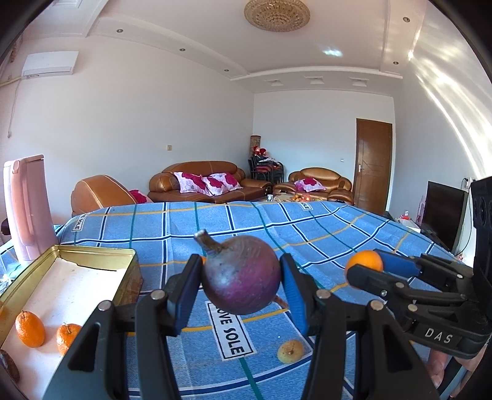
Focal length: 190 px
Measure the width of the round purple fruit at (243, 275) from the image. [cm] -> 4.5 cm
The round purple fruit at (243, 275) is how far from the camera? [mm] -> 93 mm
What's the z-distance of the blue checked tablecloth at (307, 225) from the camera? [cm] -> 47.0 cm
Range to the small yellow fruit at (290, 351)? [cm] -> 13.6 cm
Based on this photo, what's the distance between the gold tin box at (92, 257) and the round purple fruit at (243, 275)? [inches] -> 11.7 in
